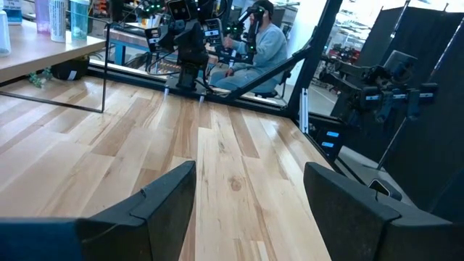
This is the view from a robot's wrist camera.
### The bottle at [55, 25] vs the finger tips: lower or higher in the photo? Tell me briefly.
In the photo, the bottle at [55, 25] appears higher than the finger tips.

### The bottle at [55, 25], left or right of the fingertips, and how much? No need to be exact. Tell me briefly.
Just about 0.26 metres left.

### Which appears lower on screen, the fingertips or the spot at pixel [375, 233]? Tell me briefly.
In the image, the spot at pixel [375, 233] appears lower than the fingertips.

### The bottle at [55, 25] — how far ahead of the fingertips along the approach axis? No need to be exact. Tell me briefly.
That'd be 0.26 metres.

